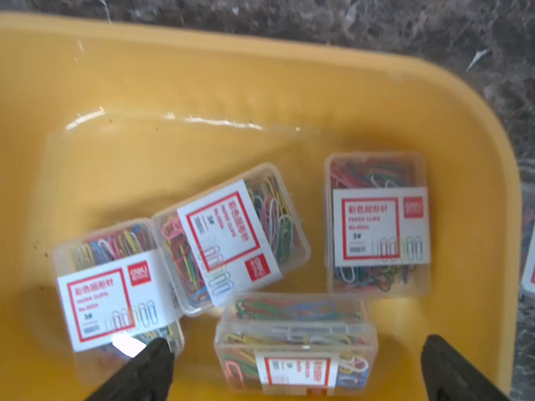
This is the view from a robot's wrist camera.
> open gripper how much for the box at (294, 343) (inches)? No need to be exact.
approximately 2 in
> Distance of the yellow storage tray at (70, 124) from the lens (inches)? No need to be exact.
approximately 6 in
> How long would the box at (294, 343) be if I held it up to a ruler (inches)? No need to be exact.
approximately 3 in
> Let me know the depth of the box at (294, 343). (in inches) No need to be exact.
approximately 5 in
